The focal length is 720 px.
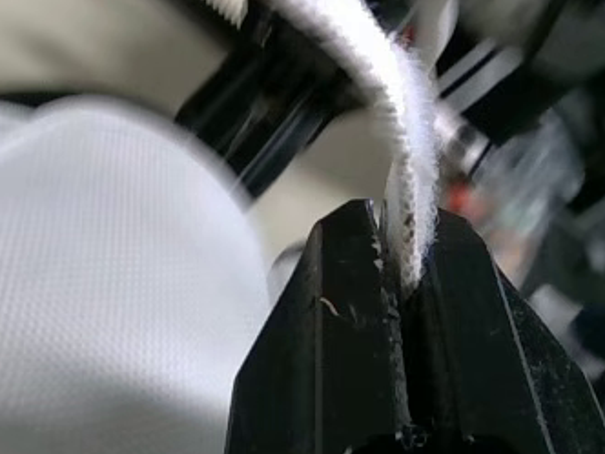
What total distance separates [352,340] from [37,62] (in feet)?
0.62

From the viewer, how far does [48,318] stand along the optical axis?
103 millimetres

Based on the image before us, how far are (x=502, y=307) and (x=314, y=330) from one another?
1.8 cm

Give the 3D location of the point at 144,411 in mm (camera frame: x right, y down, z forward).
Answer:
(-22, 26, 103)

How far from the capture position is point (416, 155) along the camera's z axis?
0.07m

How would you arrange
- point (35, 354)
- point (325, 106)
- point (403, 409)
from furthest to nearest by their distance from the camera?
point (325, 106) > point (35, 354) > point (403, 409)

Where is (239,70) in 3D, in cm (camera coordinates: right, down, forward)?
(-1.8, -4.4, 19.8)

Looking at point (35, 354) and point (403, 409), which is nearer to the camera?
point (403, 409)

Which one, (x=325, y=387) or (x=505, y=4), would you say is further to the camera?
(x=505, y=4)

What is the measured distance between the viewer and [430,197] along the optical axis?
7.6 centimetres

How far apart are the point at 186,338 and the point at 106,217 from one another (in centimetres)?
2.7

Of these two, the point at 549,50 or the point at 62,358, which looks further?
the point at 549,50

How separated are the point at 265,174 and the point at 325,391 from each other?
0.14m

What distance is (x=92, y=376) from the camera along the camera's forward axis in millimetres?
102

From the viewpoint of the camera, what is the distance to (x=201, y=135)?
19.2 centimetres

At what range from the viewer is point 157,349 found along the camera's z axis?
111 mm

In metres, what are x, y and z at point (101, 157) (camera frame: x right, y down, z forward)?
(-0.039, -0.013, 0.139)

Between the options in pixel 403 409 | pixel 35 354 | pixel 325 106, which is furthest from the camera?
pixel 325 106

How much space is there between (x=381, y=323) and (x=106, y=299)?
0.06 metres

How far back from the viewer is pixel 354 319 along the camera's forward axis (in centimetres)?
6.7

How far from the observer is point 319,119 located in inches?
7.93

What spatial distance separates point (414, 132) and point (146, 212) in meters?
0.07

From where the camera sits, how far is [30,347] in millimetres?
99
